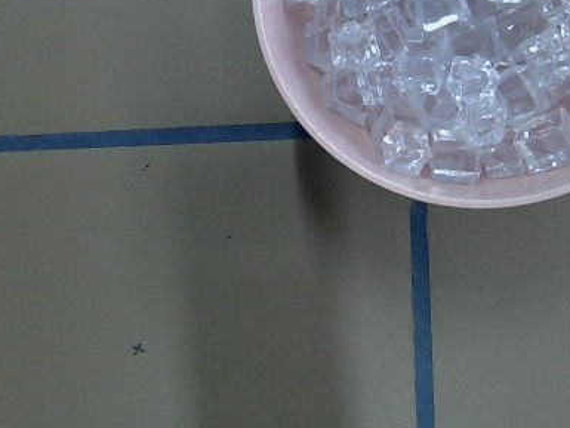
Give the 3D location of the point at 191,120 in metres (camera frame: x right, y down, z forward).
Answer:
(-0.055, -0.056, 0.411)

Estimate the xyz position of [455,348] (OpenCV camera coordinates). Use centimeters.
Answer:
(9.7, 7.6, 38.5)

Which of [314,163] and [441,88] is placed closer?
[441,88]

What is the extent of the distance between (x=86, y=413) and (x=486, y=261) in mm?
252

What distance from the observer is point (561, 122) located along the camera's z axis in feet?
1.050

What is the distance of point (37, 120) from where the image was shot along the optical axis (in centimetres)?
42.7

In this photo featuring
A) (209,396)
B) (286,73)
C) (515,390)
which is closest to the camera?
(286,73)

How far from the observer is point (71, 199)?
42.4cm

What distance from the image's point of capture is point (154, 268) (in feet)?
1.362

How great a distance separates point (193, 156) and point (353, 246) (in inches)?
4.29

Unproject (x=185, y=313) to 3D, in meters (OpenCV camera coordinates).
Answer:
(-0.058, 0.058, 0.412)

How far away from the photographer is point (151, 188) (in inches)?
16.35

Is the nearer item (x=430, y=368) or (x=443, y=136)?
(x=443, y=136)

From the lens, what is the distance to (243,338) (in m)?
0.406

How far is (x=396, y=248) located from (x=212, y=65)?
6.01 inches

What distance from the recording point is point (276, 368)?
0.403m

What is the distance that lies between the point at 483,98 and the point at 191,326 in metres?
0.213

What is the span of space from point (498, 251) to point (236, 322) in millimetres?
157

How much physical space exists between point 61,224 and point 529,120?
277mm

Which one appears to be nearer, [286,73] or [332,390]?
[286,73]

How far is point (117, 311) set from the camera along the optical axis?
1.374ft

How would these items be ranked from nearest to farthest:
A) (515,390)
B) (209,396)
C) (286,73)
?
(286,73)
(515,390)
(209,396)

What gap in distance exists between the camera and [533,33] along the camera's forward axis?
0.316 meters
